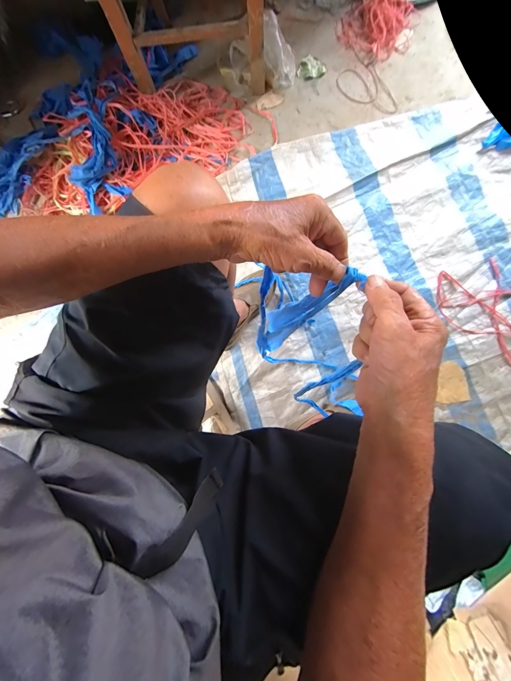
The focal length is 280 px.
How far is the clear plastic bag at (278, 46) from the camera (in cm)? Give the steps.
Endpoints: (270, 8), (277, 92)
Actual size ≈ 29.3 cm
Size in the image = √((277 − 270)² + (92 − 8)²) = 84 px
Distance from the camera = focal length × actual size ÷ size in the image = 280 × 29.3 ÷ 84 = 97.7 cm
